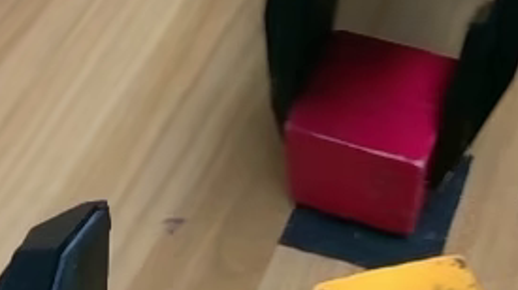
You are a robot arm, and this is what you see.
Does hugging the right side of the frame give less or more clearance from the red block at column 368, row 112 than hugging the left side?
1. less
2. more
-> 1
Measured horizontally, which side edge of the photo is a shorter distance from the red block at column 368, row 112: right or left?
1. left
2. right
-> 2
